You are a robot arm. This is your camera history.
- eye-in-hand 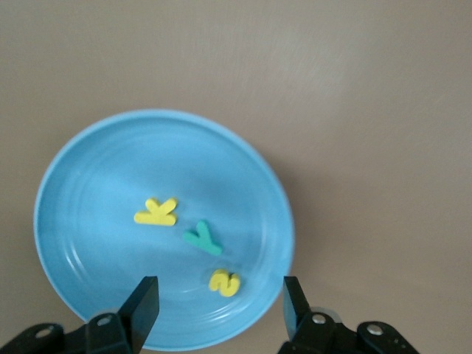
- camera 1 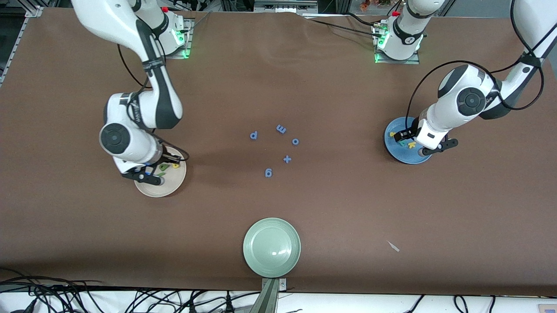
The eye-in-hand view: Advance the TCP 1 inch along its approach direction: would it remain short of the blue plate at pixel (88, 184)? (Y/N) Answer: Y
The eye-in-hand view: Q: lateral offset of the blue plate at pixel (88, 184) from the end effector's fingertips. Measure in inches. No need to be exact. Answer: left by 4
